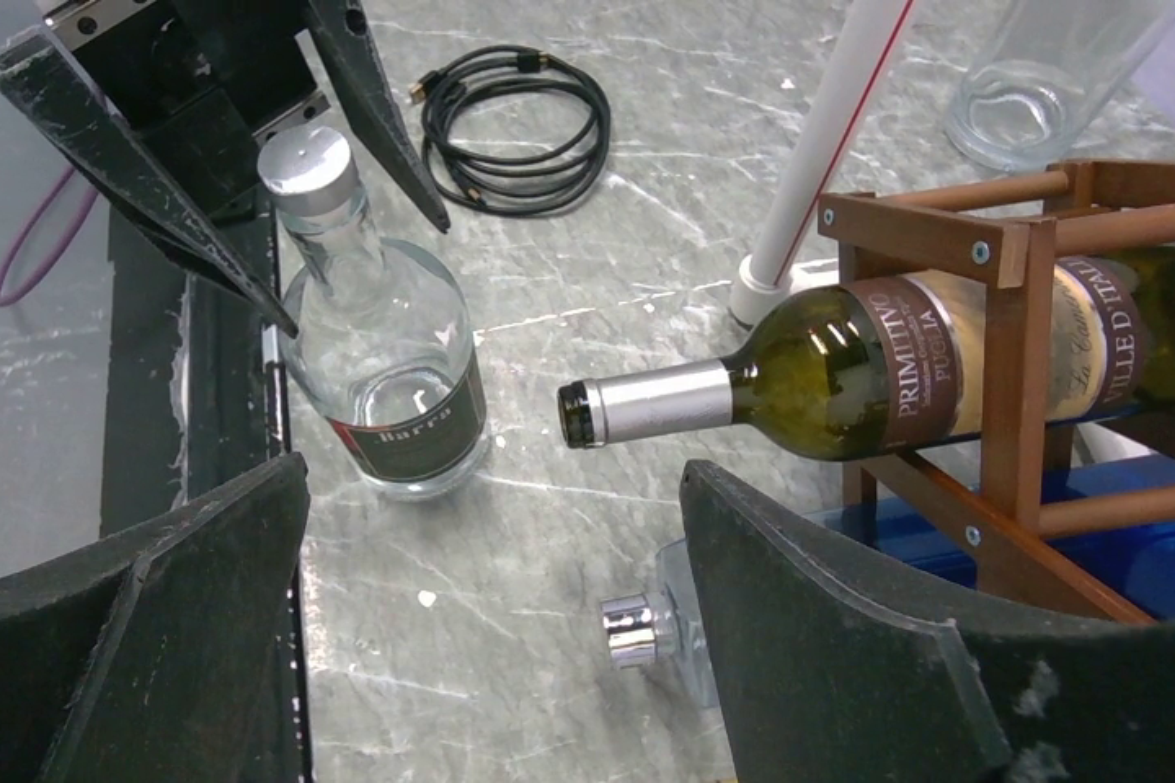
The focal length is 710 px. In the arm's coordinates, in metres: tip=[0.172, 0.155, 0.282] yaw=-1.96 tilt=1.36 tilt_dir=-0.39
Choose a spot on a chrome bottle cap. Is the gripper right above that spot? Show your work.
Chrome bottle cap: pixel (627, 612)
Spot straight below the gripper: (529, 655)
Error right in the picture ≈ 0.048 m
Error up in the picture ≈ 0.008 m
Picture right, in the arm's axes = (cos(yaw), sin(yaw)) = (cos(-1.96), sin(-1.96)) = (-0.379, -0.925)
Picture up, in the arm's axes = (-sin(yaw), cos(yaw)) = (0.925, -0.379)
Move = error right · picture right + error up · picture up = 0.048 · (-0.379, -0.925) + 0.008 · (0.925, -0.379) = (-0.011, -0.047) m
Target = tip + move = (0.172, 0.155) + (-0.011, -0.047) = (0.161, 0.108) m
Length of the move = √((-0.011)² + (-0.047)²) = 0.048 m
Lined up (within 0.02 m)? 0.048 ≥ 0.02, so no
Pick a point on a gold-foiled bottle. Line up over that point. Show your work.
Gold-foiled bottle: pixel (857, 374)
Spot straight below the gripper: (529, 655)
Error right in the picture ≈ 0.131 m
Error up in the picture ≈ 0.078 m
Picture right, in the arm's axes = (cos(yaw), sin(yaw)) = (cos(-1.96), sin(-1.96)) = (-0.379, -0.925)
Picture up, in the arm's axes = (-sin(yaw), cos(yaw)) = (0.925, -0.379)
Move = error right · picture right + error up · picture up = 0.131 · (-0.379, -0.925) + 0.078 · (0.925, -0.379) = (0.023, -0.151) m
Target = tip + move = (0.172, 0.155) + (0.023, -0.151) = (0.195, 0.004) m
Length of the move = √(0.023² + (-0.151)²) = 0.153 m
Lined up already (within 0.02 m)? 0.153 ≥ 0.02, so no
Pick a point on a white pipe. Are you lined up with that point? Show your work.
White pipe: pixel (761, 278)
Spot straight below the gripper: (529, 655)
Error right in the picture ≈ 0.147 m
Error up in the picture ≈ 0.211 m
Picture right, in the arm's axes = (cos(yaw), sin(yaw)) = (cos(-1.96), sin(-1.96)) = (-0.379, -0.925)
Picture up, in the arm's axes = (-sin(yaw), cos(yaw)) = (0.925, -0.379)
Move = error right · picture right + error up · picture up = 0.147 · (-0.379, -0.925) + 0.211 · (0.925, -0.379) = (0.139, -0.216) m
Target = tip + move = (0.172, 0.155) + (0.139, -0.216) = (0.311, -0.061) m
Length of the move = √(0.139² + (-0.216)²) = 0.257 m
Lined up (within 0.02 m)? 0.257 ≥ 0.02, so no
